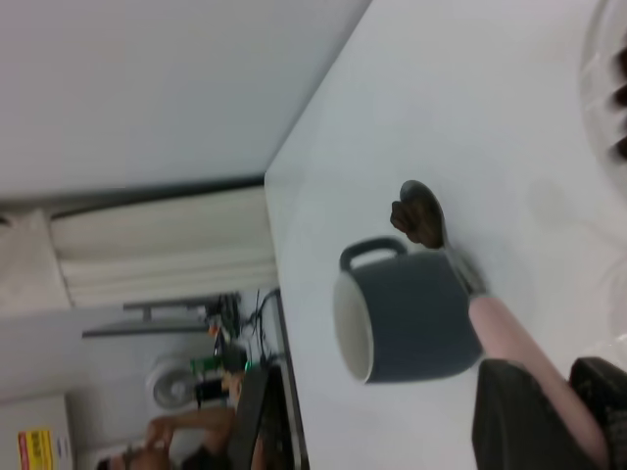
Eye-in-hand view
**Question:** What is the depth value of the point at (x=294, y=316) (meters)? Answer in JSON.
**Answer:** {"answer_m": 0.895}

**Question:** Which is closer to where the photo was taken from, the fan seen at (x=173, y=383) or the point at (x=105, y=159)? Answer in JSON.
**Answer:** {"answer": "point at (x=105, y=159)"}

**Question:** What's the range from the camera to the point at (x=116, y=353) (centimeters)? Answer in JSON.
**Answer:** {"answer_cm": 273.2}

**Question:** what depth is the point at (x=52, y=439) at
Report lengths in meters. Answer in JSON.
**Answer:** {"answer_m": 2.638}

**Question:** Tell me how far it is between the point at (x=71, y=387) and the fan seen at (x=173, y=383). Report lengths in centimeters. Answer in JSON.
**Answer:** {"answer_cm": 44.8}

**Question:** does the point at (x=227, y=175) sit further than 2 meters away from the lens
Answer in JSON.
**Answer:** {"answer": false}

